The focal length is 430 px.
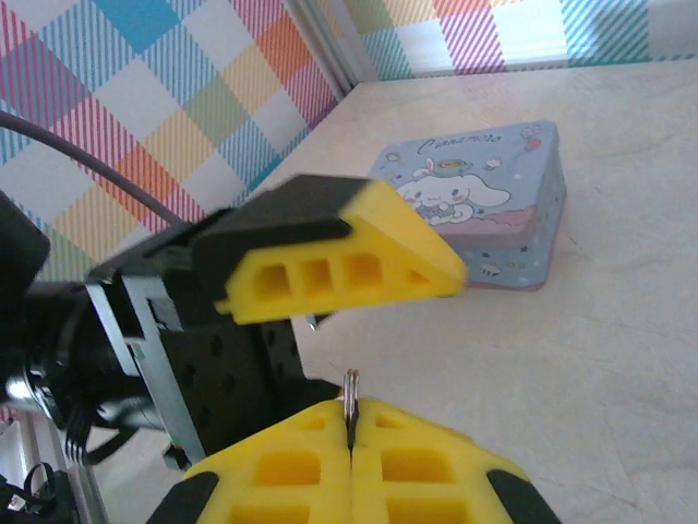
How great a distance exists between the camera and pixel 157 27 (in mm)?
632

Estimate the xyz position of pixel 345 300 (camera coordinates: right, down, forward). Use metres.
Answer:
(0.000, 0.009, 0.108)

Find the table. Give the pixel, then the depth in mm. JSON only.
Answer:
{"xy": [611, 361], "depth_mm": 287}

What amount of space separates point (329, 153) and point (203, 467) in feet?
2.133

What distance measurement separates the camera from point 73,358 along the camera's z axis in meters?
0.149

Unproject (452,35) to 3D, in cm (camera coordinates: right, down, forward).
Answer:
(15.8, -33.3, 62.1)

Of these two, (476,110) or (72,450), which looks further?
(476,110)

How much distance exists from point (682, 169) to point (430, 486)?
0.415 metres

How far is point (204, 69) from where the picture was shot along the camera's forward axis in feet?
2.260

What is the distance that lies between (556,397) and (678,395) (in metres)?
0.067

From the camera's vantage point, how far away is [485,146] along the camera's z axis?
37.6cm

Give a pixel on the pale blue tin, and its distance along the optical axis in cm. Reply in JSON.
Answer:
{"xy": [485, 201], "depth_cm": 33.3}

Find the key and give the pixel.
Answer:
(349, 389)

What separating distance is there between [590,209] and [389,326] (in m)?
0.206

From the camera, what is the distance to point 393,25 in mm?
680

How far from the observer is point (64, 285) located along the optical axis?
0.566ft

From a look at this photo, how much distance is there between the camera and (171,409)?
12.7 centimetres

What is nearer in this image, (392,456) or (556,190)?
(392,456)

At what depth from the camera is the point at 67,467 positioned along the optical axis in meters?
0.498
